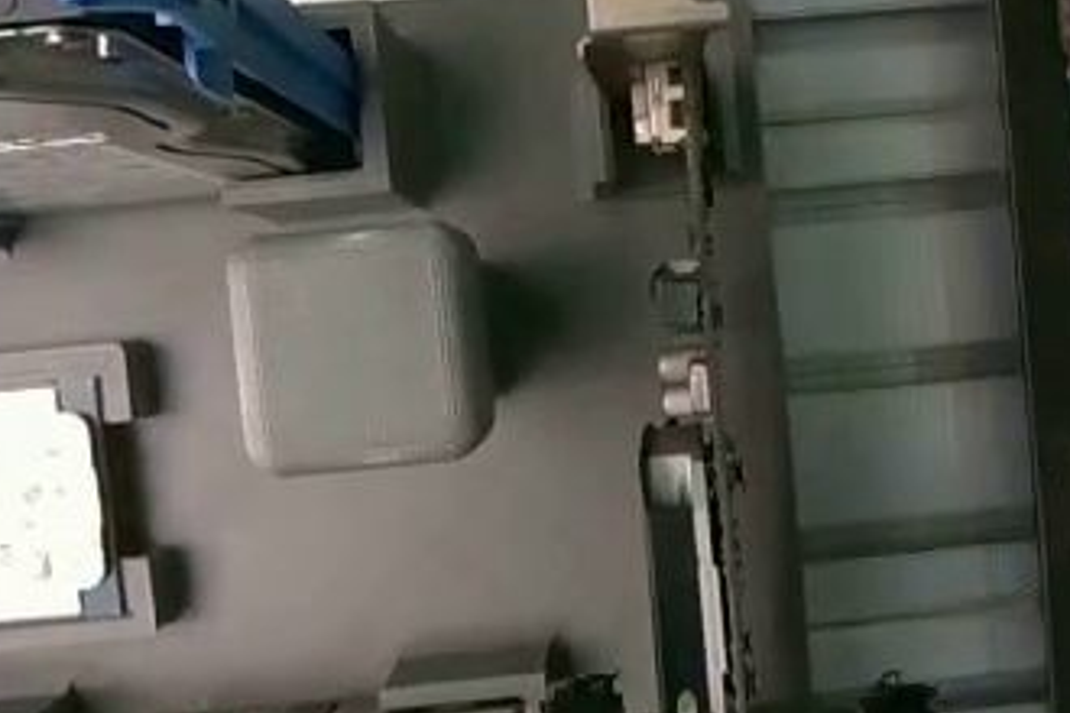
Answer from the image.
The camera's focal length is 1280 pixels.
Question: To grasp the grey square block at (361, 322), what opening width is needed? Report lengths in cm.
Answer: 2.9 centimeters

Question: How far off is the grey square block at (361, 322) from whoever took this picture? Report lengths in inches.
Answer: 5.9 inches

